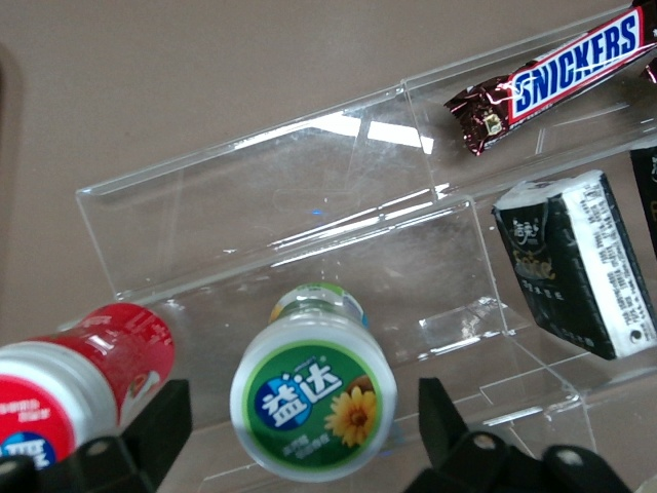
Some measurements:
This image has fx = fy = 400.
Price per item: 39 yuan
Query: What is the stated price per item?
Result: 39 yuan
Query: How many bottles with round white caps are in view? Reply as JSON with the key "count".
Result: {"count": 2}
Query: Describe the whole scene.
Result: A clear plastic tray with compartments sits on a plain brownish surface, holding a Snickers bar, a dark packet with a barcode, and a container whose green label shows a yellow flower. A red container with a white cap is at the left, partly out of view. Two black gripper fingers reach in from the bottom edge.
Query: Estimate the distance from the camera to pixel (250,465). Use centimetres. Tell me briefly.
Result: Roughly 30.5 cm.
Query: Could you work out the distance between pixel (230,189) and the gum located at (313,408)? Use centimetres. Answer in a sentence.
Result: It's about 20.0 cm.
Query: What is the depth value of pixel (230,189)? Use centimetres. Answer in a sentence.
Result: It's 29.0 cm away.
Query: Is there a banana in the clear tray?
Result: No, there isn't.
